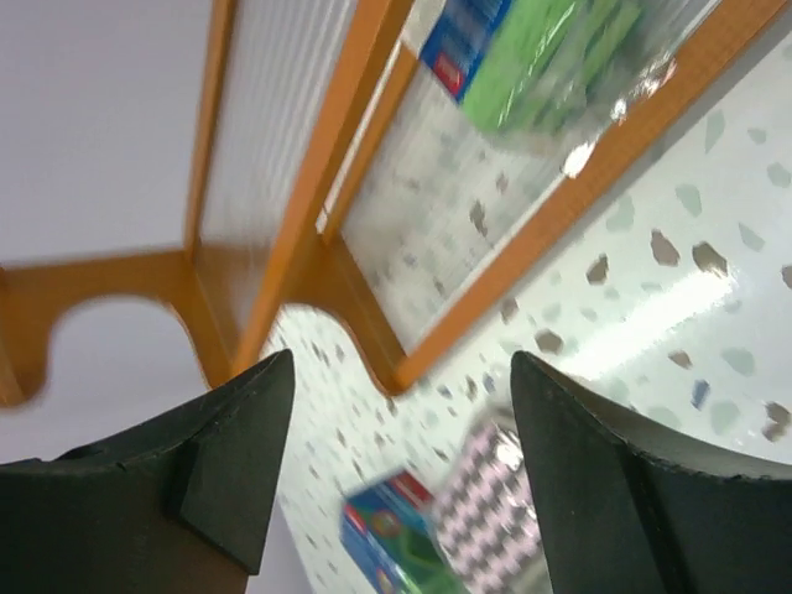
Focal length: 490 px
> How far does the hand need to go straight ahead to be even with the blue-and-green sponge pack @ (526, 56)? Use a full sentence.
The approach-axis offset between the TCP and the blue-and-green sponge pack @ (526, 56) is 132 millimetres.
> Sideways move to line up with the blue-and-green sponge pack @ (526, 56), please. Use a full sentence.
The lateral shift required before the jaws line up with the blue-and-green sponge pack @ (526, 56) is 53 millimetres right.
